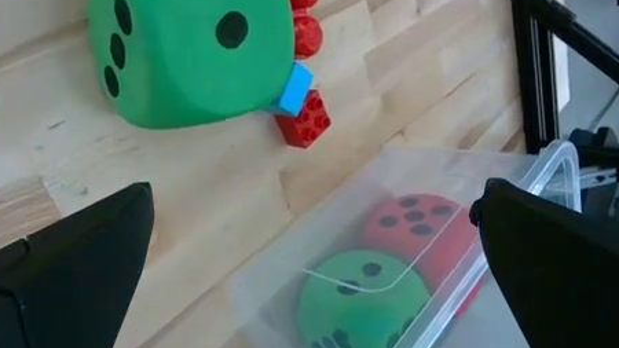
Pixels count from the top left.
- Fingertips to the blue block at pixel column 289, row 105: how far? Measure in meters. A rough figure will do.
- approx. 0.19 m
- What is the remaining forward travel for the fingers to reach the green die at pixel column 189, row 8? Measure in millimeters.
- approx. 96 mm
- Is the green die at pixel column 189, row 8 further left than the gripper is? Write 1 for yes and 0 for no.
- 1
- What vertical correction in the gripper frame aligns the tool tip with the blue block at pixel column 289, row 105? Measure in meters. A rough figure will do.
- down by 0.04 m
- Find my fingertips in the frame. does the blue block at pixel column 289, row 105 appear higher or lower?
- higher
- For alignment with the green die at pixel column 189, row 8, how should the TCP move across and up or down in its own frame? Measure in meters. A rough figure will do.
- left by 0.05 m and up by 0.04 m
